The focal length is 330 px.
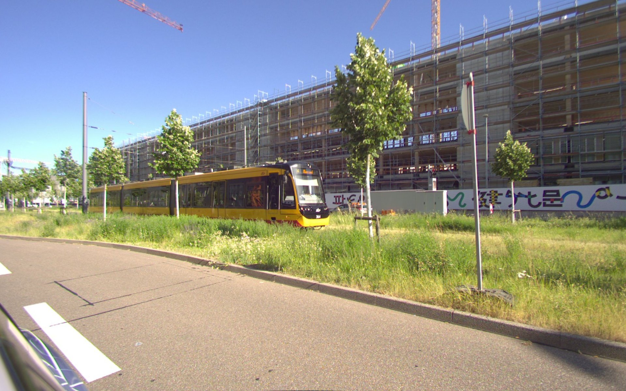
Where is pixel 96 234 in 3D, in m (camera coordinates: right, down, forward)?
(-7.45, 1.38, 11.45)

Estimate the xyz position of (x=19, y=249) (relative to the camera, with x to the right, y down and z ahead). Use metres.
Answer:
(-9.34, 1.72, 10.53)

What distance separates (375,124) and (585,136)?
120 feet

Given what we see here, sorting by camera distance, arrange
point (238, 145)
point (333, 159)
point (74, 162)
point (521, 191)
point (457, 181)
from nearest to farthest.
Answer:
point (74, 162) < point (521, 191) < point (457, 181) < point (333, 159) < point (238, 145)

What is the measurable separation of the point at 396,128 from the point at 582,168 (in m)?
35.1

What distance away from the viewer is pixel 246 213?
16.8 meters

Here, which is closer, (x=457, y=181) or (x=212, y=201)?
(x=212, y=201)

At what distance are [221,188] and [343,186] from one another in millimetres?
33638

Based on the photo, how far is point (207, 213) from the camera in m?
19.6

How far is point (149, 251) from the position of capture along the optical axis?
344 inches

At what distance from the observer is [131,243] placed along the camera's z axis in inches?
424

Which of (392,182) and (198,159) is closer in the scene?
(198,159)

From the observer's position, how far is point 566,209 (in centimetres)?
2725

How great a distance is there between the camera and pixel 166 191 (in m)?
24.1

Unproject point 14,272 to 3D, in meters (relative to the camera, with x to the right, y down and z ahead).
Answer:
(-6.17, 1.60, 6.84)

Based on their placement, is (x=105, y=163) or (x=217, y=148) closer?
(x=105, y=163)

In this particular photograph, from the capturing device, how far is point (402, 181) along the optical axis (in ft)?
148

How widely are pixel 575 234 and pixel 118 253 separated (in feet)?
51.6

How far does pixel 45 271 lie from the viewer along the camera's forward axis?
692 cm

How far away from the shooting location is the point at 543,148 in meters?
35.0

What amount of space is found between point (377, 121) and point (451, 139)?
43.4 meters

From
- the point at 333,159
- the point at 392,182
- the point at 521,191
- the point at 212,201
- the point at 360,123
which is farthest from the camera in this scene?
the point at 333,159

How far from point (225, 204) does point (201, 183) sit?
3.00m
